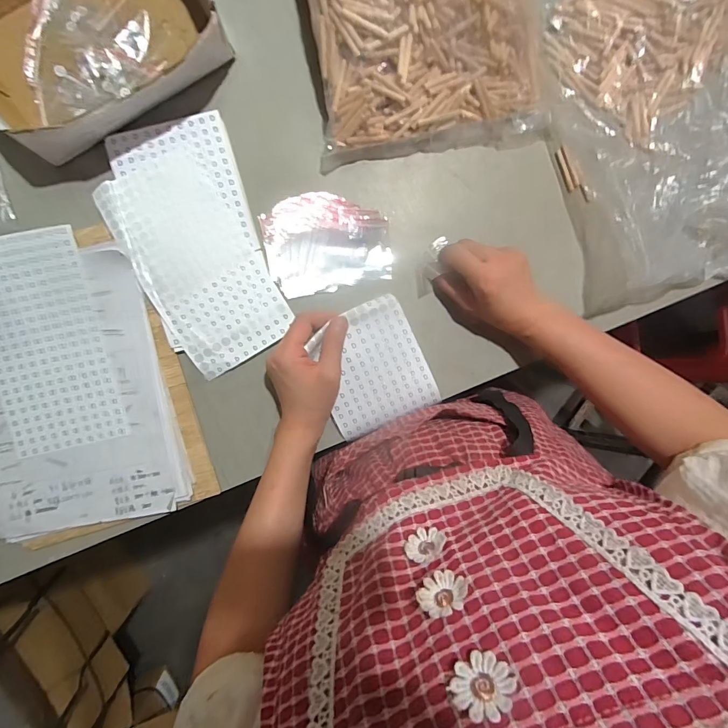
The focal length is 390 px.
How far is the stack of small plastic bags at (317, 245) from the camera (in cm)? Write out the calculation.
Opposite edges: (264, 253), (388, 229)
True size ≈ 14.2 cm
Size in pixels = √((388 − 264)² + (253 − 229)²) = 126 px
Distance = focal length × true size / size in pixels = 390 × 14.2 / 126 = 44.0 cm
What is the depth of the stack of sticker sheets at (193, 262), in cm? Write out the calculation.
Opposite edges: (145, 127), (233, 370)
True size ≈ 28.1 cm
Size in pixels = √((233 − 145)² + (370 − 127)²) = 258 px
Distance = focal length × true size / size in pixels = 390 × 28.1 / 258 = 42.5 cm
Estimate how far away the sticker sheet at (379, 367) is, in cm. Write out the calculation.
Opposite edges: (346, 311), (393, 420)
True size ≈ 13.4 cm
Size in pixels = √((393 − 346)² + (420 − 311)²) = 119 px
Distance = focal length × true size / size in pixels = 390 × 13.4 / 119 = 43.9 cm
